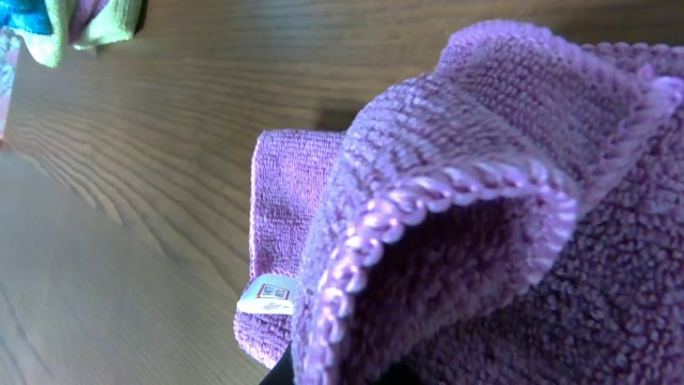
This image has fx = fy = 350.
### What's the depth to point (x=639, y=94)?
Roughly 7.5 cm

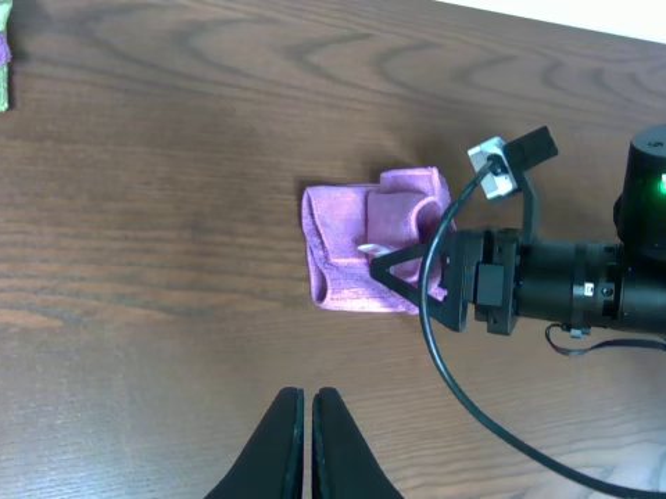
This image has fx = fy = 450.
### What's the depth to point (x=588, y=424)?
Roughly 45.2 cm

